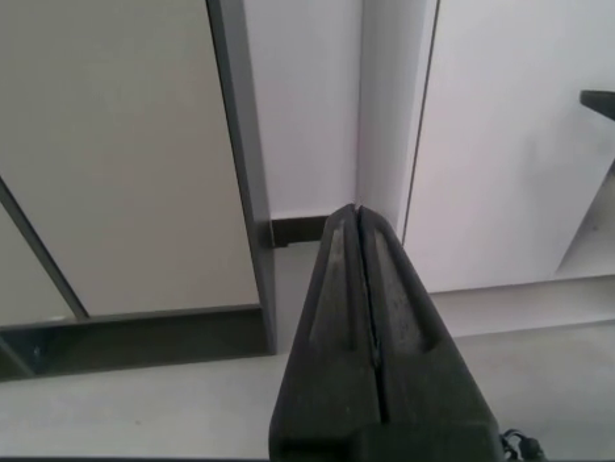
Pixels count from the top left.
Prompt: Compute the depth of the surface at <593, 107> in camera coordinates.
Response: Somewhere near 398 millimeters.

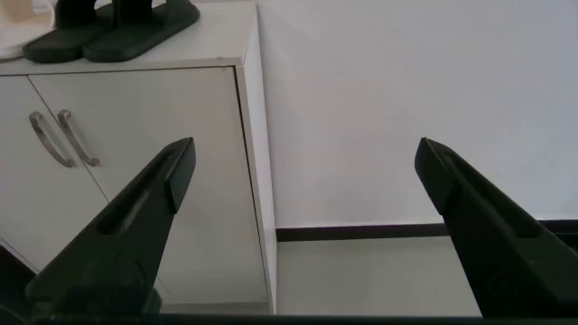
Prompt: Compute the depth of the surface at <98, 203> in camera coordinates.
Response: Somewhere near 494 millimeters.

